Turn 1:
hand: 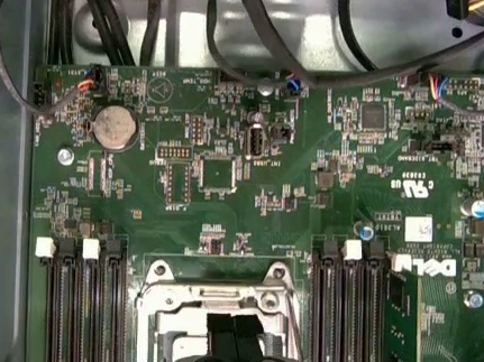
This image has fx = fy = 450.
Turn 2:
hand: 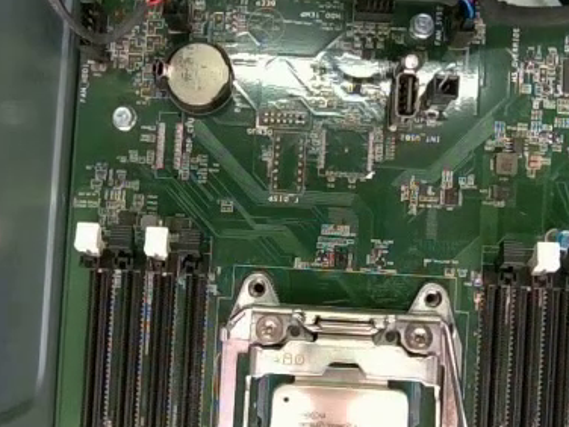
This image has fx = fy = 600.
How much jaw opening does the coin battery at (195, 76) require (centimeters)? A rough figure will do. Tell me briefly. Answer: About 2 centimetres.
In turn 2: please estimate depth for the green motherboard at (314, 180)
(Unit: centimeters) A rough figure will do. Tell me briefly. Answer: Close to 19 centimetres.
